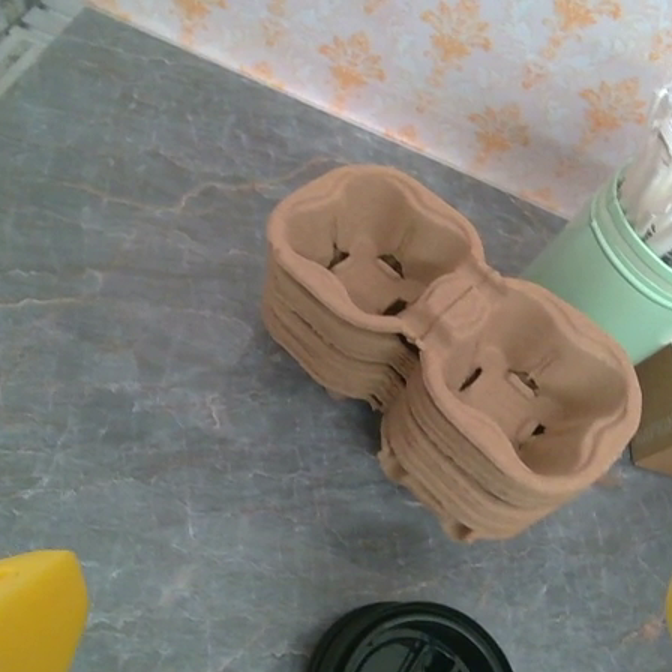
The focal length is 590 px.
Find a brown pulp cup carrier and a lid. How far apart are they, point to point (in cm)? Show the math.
Brown pulp cup carrier: pixel (510, 401), depth ~ 33.0 cm
Lid: pixel (393, 660), depth ~ 27.5 cm
Offset in the image plane ~ 13.6 cm
Depth offset = 33.0 - 27.5 = 5.5 cm
Straight-line distance = sqrt(offset in the image plane**2 + depth offset**2) = sqrt(13.6**2 + 5.5**2) = 14.7 cm
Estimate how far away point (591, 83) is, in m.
0.474
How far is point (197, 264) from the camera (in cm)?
40.6
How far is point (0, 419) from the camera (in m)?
0.322
